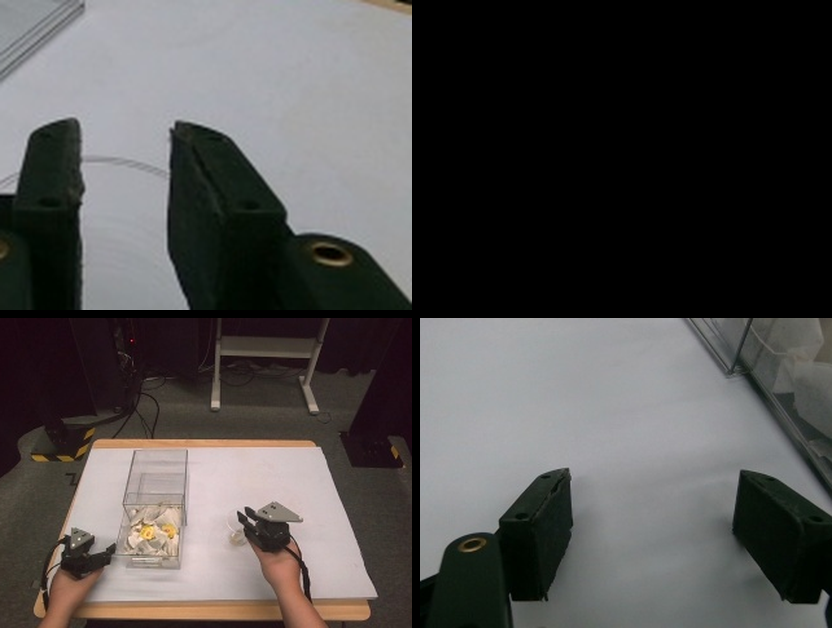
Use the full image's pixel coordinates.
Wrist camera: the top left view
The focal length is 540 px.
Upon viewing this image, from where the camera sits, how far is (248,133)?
0.299 m

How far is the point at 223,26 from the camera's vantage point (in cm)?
36.6

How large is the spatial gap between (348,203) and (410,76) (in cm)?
12.0

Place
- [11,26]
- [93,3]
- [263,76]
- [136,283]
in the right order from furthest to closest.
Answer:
[93,3], [263,76], [11,26], [136,283]

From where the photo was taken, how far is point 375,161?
300 millimetres

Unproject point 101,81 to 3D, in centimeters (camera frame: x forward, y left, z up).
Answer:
(30.8, 6.1, 4.3)

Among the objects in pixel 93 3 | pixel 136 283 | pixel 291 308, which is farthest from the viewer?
pixel 93 3

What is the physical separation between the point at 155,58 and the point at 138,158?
8.5 cm

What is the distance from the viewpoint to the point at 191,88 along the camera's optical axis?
0.316 meters

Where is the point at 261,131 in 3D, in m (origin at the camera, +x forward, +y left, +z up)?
(0.301, -0.027, 0.013)

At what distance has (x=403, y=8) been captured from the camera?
43.0cm

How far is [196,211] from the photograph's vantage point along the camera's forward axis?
8.9 centimetres

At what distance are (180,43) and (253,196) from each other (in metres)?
0.276

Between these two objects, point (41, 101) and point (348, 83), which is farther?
point (348, 83)

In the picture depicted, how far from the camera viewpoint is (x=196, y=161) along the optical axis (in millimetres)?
92

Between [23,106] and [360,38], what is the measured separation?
0.731ft

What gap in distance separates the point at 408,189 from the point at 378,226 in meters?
0.033

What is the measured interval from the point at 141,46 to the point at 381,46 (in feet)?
0.502

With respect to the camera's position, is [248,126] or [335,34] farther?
[335,34]

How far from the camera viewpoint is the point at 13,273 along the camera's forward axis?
0.063 m

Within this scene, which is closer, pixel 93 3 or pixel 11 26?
pixel 11 26

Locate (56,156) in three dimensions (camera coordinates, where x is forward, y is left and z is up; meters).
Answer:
(0.089, 0.025, 0.000)

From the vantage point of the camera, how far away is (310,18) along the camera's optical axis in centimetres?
38.8
